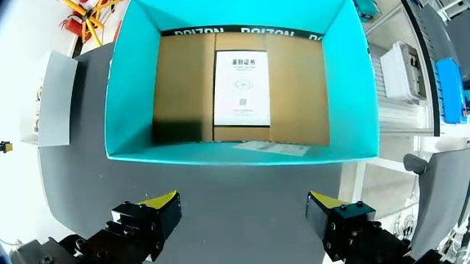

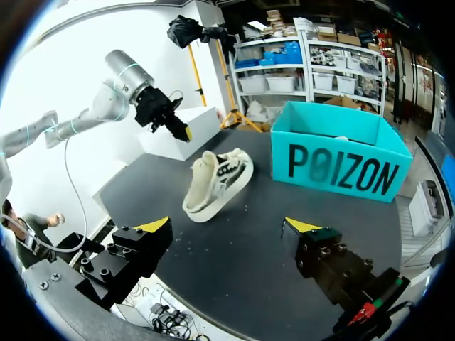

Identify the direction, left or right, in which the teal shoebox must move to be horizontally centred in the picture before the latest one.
Right.
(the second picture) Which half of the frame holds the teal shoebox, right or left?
Right.
